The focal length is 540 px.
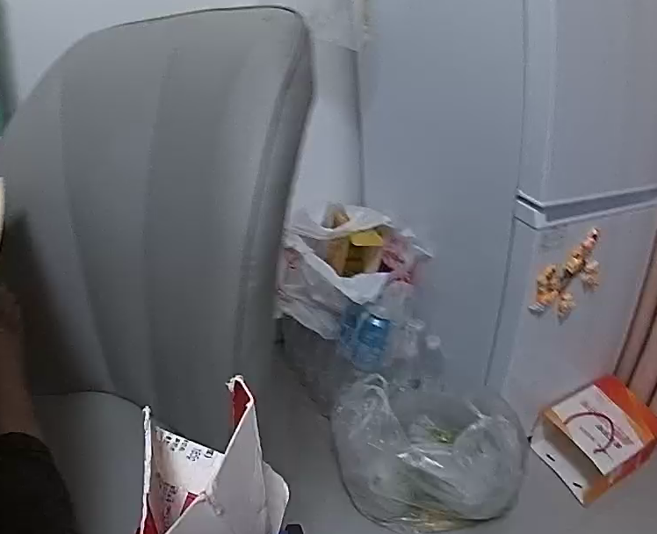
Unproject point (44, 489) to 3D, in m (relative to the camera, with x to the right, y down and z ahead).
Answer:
(-0.267, 0.204, 0.426)

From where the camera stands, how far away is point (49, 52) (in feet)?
2.913

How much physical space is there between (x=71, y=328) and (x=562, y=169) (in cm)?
75.8

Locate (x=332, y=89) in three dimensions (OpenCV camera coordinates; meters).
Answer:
(0.023, -0.406, 1.187)

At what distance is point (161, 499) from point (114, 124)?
531 mm

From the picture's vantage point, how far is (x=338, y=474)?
1062mm

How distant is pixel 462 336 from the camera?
108.3 cm

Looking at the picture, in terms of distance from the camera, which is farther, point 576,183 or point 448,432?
point 448,432

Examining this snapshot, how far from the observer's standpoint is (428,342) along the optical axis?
1.118m

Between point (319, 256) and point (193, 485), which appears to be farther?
point (319, 256)

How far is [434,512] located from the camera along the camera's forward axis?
912 mm

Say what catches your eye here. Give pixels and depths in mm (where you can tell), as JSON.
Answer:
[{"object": "orange box", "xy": [600, 437], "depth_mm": 1018}, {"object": "clear plastic bag", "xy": [430, 464]}, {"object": "torn red-and-white paper carton", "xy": [215, 520], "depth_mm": 95}, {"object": "fridge", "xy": [592, 63], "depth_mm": 737}]

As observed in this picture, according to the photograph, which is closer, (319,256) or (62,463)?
(62,463)

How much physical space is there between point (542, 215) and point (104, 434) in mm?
718

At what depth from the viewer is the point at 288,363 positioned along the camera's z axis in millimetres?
1380

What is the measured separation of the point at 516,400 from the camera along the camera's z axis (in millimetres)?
1034

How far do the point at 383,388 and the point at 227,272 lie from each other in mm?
651

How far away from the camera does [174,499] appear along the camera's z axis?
0.108 metres
